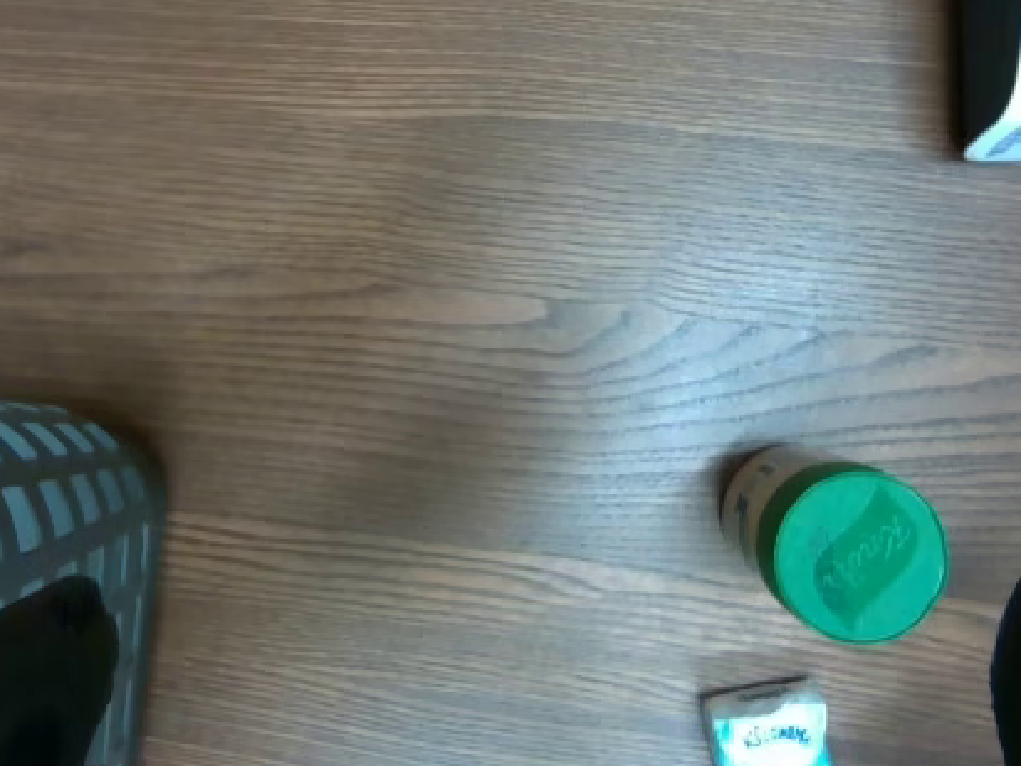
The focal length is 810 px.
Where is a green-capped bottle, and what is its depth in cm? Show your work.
Location: (834, 527)
Edge pixels: (796, 617), (870, 469)
Size in the image = sqrt((870 - 796)^2 + (617 - 469)^2) = 165 px
Real size ≈ 6.2 cm
Distance = focal length * real size / size in the image = 810 * 6.2 / 165 = 30.4 cm
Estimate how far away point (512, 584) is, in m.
0.387
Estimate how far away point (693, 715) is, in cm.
38.3
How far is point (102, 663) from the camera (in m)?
0.091
